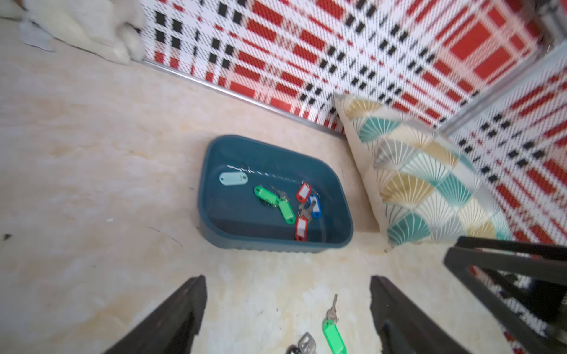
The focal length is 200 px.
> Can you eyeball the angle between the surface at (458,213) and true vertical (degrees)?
54
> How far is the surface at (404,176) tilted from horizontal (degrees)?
43
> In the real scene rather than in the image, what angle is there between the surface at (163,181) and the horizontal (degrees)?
0
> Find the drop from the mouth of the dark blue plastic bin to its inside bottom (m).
0.064
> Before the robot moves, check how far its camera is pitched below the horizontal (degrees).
44
